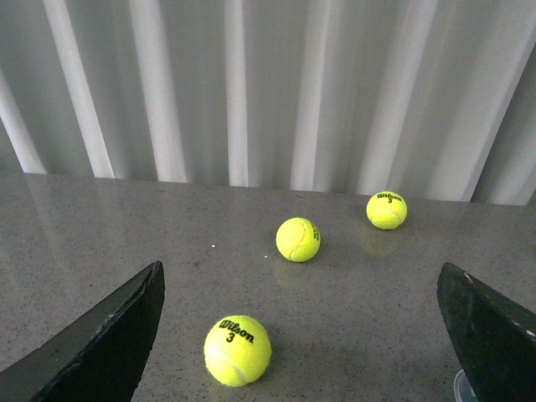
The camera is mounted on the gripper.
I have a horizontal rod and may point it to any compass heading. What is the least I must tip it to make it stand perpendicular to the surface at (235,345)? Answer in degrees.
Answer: 61
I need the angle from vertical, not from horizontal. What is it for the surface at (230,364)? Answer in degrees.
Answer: 34
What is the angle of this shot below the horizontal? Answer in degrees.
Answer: 30
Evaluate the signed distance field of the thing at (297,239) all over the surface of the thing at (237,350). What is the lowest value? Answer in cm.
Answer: 15.2
